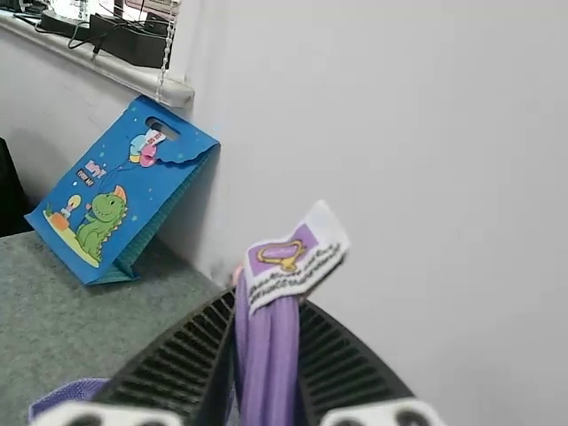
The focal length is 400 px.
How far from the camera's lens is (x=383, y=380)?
83 mm

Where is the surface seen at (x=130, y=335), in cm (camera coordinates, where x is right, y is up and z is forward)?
(-19.9, -14.9, 49.4)

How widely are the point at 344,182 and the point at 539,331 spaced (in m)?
0.244

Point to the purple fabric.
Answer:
(264,351)

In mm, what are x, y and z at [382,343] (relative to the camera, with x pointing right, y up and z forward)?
(106, -154, 473)

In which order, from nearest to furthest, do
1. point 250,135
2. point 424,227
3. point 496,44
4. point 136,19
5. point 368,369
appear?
point 368,369, point 496,44, point 424,227, point 250,135, point 136,19

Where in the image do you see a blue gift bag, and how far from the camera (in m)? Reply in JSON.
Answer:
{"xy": [115, 191], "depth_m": 0.583}

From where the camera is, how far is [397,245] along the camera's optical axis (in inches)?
17.54

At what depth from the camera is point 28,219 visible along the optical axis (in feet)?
2.002

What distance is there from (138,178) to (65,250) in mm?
143

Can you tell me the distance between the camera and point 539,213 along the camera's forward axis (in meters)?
0.368

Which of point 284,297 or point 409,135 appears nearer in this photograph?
point 284,297

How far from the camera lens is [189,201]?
632 millimetres

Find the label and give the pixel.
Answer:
[289,252]

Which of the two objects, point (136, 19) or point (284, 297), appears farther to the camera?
point (136, 19)

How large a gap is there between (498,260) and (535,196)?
0.069 m

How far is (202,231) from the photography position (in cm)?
62.6

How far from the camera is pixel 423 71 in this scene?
15.94 inches

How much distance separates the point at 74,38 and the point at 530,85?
71.1cm

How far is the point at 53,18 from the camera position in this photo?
0.719m
